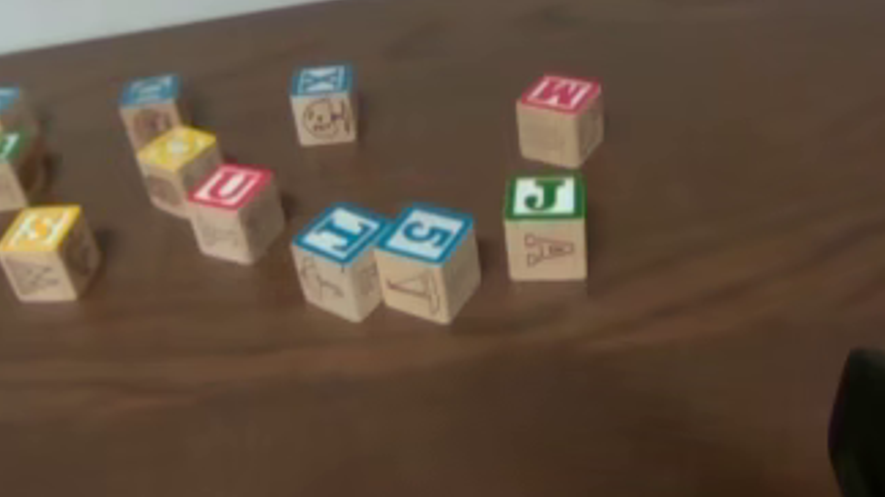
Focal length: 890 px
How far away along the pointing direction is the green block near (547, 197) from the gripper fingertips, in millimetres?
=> Approx. 232 mm.
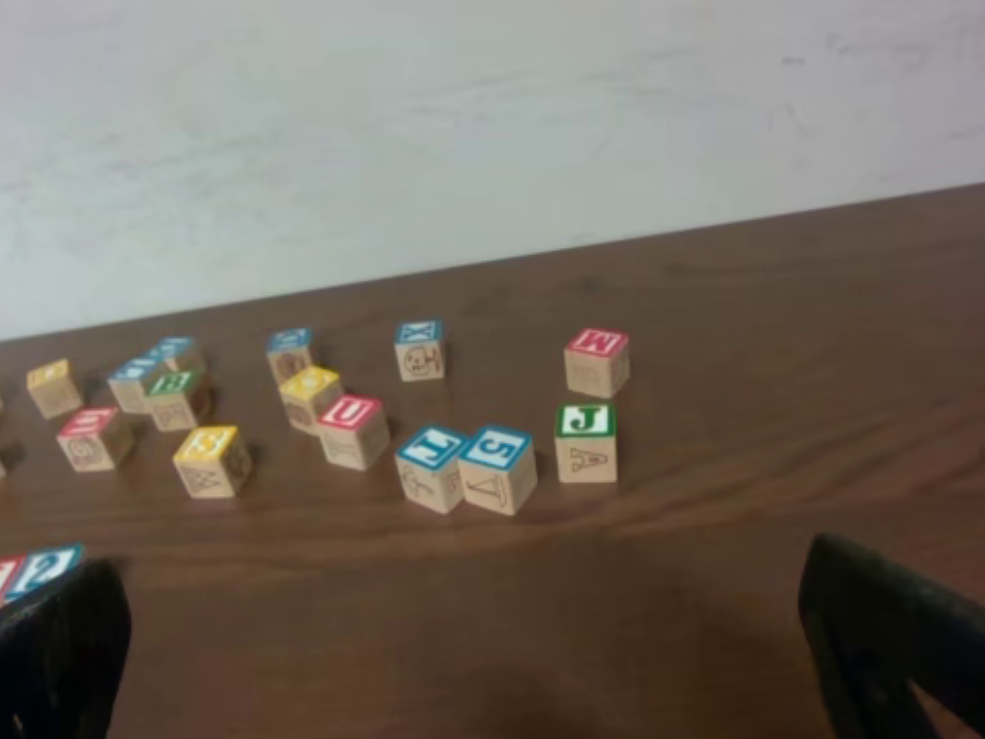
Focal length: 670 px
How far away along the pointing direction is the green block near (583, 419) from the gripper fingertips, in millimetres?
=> Approx. 232 mm.
